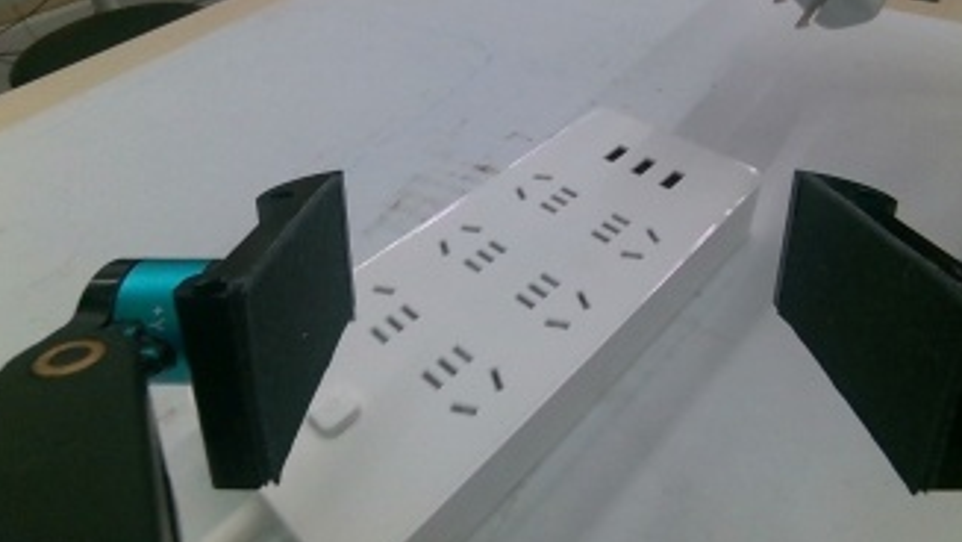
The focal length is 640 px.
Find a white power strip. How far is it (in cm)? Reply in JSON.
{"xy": [519, 298], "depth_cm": 21.6}
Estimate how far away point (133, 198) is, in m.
0.312
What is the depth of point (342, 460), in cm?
17.3
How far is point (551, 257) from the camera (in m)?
0.231
